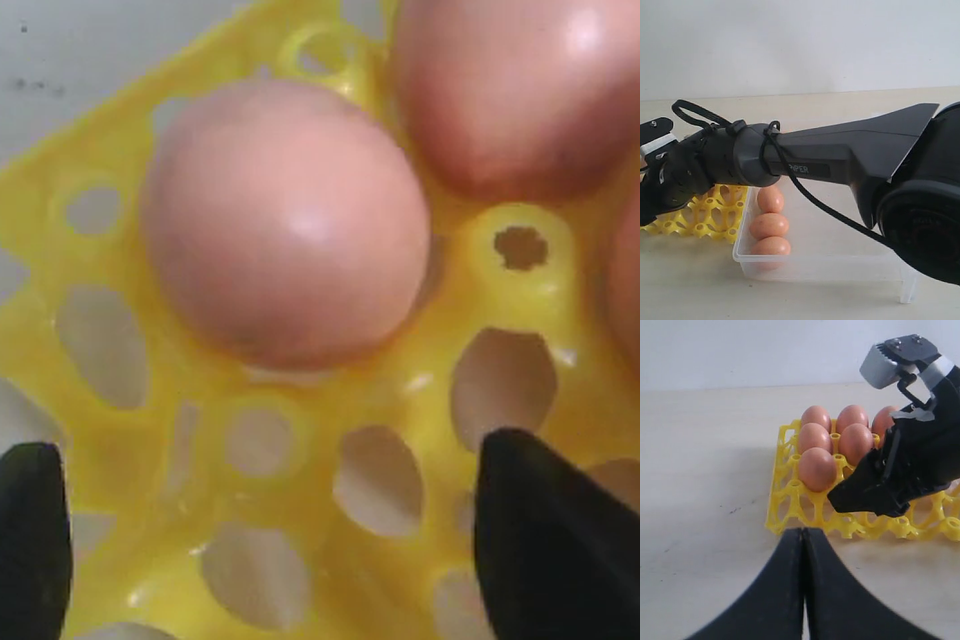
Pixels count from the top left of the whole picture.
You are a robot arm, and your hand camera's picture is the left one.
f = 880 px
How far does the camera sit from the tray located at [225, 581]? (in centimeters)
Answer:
approx. 16.2 cm
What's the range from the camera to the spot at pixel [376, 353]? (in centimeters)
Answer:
approx. 13.6 cm
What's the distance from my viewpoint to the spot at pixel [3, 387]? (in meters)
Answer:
approx. 0.183 m
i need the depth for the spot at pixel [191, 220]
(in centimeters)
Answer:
approx. 12.3 cm
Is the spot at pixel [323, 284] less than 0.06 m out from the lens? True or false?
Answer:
false
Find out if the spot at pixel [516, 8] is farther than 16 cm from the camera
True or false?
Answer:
false
